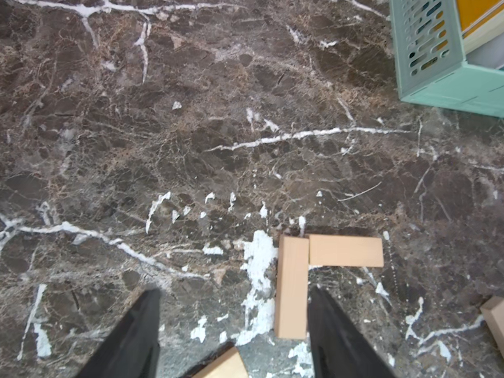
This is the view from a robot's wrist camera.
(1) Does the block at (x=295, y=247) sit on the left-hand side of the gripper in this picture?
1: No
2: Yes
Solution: 1
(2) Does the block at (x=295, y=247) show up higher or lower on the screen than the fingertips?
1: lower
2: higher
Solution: 2
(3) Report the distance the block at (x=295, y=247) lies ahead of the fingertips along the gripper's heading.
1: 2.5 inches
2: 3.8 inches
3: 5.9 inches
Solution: 3
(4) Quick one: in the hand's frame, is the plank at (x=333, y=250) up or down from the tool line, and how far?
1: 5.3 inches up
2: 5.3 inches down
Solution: 2
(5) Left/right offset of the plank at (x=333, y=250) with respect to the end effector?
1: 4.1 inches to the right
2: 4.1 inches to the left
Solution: 1
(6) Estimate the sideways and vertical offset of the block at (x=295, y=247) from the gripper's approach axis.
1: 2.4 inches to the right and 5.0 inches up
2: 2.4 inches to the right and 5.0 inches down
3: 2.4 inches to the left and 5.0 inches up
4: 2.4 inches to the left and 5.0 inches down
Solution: 2
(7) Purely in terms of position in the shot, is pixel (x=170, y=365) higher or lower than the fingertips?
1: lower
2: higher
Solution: 1
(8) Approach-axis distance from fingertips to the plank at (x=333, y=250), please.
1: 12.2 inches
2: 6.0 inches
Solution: 2
